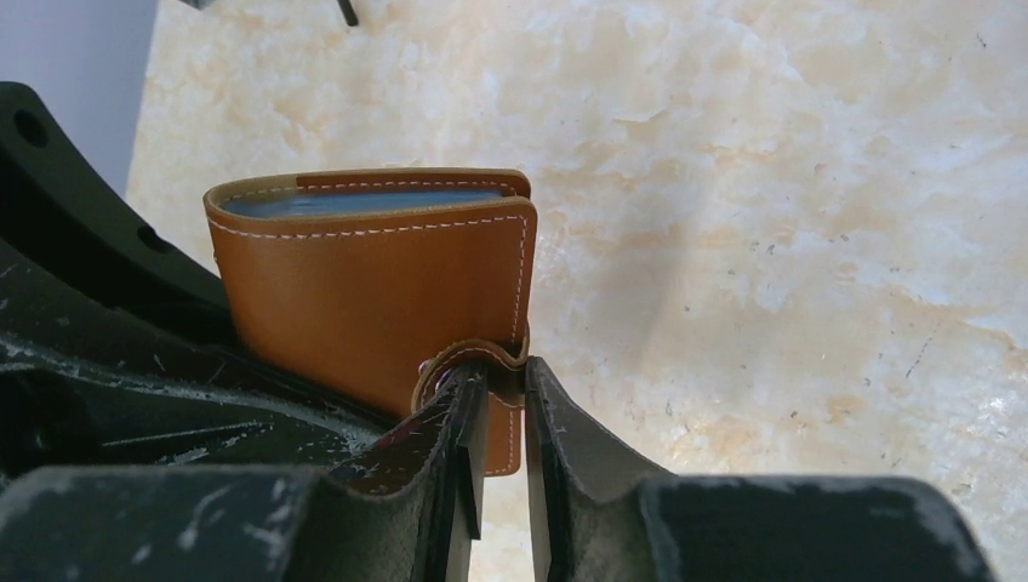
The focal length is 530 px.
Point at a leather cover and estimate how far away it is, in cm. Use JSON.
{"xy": [380, 296], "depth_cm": 12.2}
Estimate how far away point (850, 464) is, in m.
0.219
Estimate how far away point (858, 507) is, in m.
0.032
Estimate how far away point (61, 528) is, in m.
0.031
